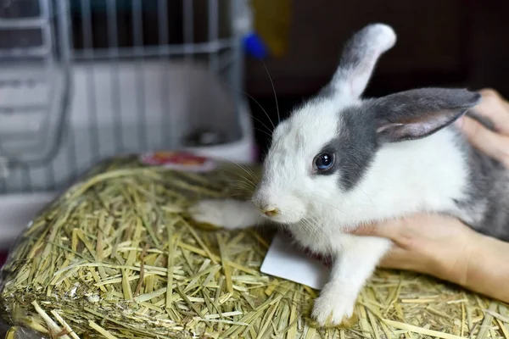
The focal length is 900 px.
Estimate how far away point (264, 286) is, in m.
0.705
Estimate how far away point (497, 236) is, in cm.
74.1
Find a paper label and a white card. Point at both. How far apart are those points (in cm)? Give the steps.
Paper label: pixel (179, 161), depth ≈ 88.5 cm
White card: pixel (293, 263), depth ≈ 72.6 cm
Offset in the image plane ≈ 13.5 cm
Depth offset = 88.5 − 72.6 = 15.9 cm
Distance = √(offset in the image plane² + depth offset²) = √(13.5² + 15.9²) = 20.9 cm
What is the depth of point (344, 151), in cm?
66.3
